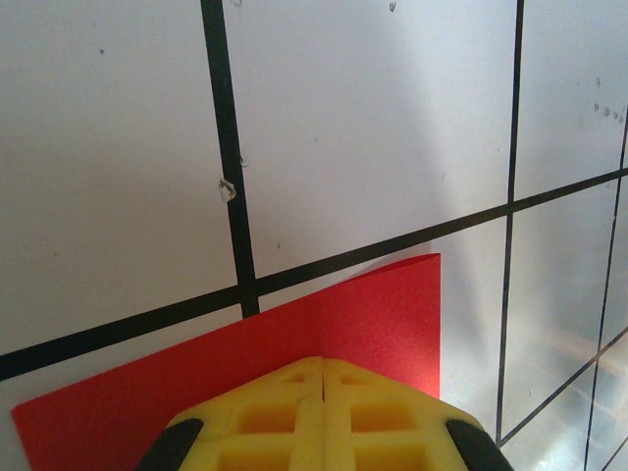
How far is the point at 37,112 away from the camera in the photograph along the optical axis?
55mm

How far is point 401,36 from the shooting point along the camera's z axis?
92mm

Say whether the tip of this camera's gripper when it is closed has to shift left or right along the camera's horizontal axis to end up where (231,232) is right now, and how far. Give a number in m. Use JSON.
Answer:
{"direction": "left", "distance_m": 0.017}

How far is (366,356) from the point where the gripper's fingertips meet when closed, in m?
0.015

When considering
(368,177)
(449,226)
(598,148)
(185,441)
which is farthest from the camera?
(598,148)

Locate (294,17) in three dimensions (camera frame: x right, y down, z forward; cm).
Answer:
(-0.3, -4.3, 7.5)

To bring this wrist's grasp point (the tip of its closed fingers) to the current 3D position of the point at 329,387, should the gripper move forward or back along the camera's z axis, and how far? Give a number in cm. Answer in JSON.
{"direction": "back", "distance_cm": 1.8}

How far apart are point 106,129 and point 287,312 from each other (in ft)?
0.163

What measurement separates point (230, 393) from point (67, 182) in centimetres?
4.7

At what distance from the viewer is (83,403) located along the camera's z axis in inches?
2.55

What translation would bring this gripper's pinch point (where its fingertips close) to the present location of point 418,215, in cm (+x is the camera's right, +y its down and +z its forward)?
(2.8, -4.0, 1.2)

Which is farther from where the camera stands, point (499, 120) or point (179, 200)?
point (499, 120)

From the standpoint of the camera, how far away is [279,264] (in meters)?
0.083

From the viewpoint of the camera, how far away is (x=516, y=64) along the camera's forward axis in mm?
121

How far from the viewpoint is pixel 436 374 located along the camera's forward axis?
0.121 m

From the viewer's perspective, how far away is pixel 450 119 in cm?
10.7

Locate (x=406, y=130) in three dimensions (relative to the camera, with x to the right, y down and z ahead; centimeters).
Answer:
(2.4, -2.7, 9.8)

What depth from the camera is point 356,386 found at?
7.6 centimetres

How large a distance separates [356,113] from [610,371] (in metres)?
0.247

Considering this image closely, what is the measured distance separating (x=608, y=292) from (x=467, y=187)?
150mm

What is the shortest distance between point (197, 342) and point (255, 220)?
0.086 ft

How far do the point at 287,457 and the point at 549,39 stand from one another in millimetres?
148

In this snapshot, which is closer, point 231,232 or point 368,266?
point 231,232

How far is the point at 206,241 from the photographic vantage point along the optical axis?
7.3 centimetres

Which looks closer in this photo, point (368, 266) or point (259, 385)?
point (259, 385)

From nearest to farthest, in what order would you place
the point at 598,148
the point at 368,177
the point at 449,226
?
the point at 368,177, the point at 449,226, the point at 598,148

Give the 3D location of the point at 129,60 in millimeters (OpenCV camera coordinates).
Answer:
(-29, -28, 60)
